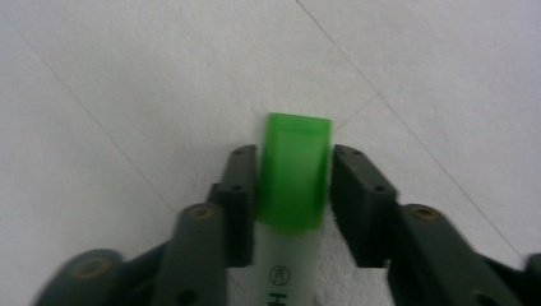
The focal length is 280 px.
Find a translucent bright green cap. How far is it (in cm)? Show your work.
Pixel: (291, 188)
Edges: (287, 229), (300, 116)
Apparent size = √((300 − 287)² + (229 − 116)²) = 114 px
Physical size ≈ 3.5 cm
Depth = focal length × physical size / apparent size = 280 × 3.5 / 114 = 8.6 cm
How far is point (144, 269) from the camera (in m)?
0.062
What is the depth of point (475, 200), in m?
0.112
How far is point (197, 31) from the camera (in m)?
0.110
